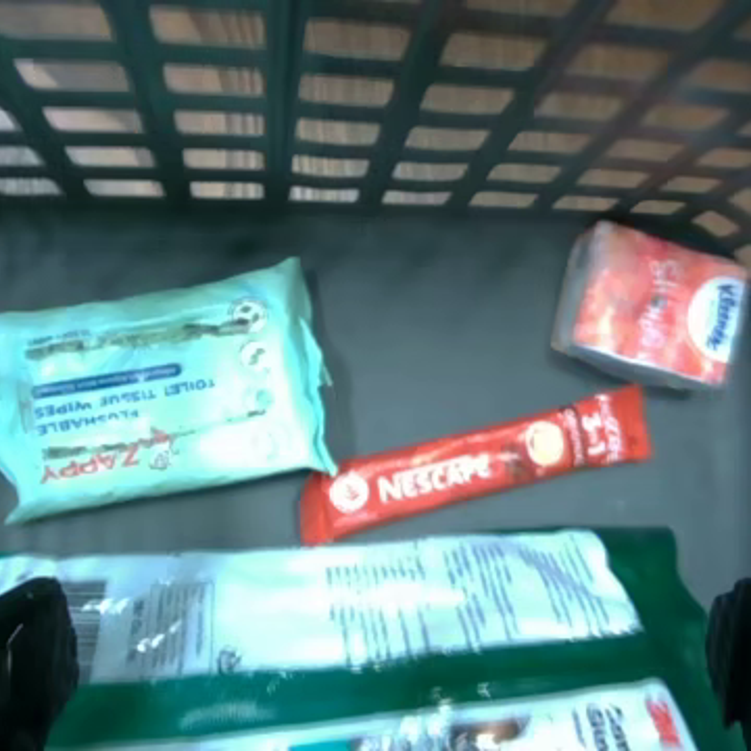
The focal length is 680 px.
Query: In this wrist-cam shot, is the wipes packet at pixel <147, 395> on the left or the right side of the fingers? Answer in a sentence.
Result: The side of the gripper that the wipes packet at pixel <147, 395> is on is the left.
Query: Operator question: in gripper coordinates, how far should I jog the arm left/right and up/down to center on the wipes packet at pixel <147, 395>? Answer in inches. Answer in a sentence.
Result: The alignment correction needed for the wipes packet at pixel <147, 395> in the gripper's frame is 3.6 in left and 1.5 in down.
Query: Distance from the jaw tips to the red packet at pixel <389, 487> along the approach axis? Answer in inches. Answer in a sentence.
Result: The axial distance from the jaws to the red packet at pixel <389, 487> is 6.0 in.
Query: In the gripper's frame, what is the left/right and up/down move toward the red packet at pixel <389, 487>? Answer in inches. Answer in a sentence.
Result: The alignment correction needed for the red packet at pixel <389, 487> in the gripper's frame is 0.2 in left and 3.4 in down.
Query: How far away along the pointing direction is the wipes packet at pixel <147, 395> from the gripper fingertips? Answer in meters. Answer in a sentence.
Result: The axial distance from the jaws to the wipes packet at pixel <147, 395> is 0.141 m.
